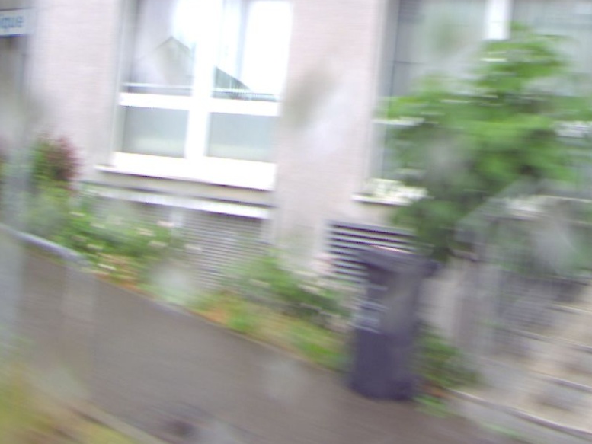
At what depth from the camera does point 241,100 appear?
9.15 metres

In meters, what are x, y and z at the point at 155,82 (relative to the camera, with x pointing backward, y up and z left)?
(-9.84, 1.72, 1.77)

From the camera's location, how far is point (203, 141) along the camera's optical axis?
905 centimetres

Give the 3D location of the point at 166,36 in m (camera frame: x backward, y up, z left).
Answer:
(-9.84, 2.30, 1.63)

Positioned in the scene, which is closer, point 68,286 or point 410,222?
point 410,222

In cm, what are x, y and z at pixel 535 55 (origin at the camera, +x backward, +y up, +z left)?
(-559, 124, -184)

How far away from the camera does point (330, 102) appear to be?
7.94 metres

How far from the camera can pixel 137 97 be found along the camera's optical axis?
9519 millimetres

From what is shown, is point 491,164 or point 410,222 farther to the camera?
point 410,222

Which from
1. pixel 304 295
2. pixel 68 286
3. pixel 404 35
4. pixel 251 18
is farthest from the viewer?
pixel 251 18

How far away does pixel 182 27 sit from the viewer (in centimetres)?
941

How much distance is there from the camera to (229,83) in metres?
9.27

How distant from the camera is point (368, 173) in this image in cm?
782

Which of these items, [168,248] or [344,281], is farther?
[168,248]

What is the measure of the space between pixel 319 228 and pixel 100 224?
2.23 metres

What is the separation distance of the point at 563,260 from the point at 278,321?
7.65 feet

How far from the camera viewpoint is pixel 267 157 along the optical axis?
8.59 metres

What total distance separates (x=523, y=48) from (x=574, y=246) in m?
1.66

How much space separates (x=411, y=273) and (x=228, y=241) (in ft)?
13.3

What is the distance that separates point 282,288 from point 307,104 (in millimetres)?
2429

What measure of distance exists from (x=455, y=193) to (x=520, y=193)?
1.78 ft

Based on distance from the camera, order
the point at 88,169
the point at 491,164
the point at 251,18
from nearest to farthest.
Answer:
the point at 491,164 < the point at 251,18 < the point at 88,169

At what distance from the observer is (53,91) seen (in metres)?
9.77
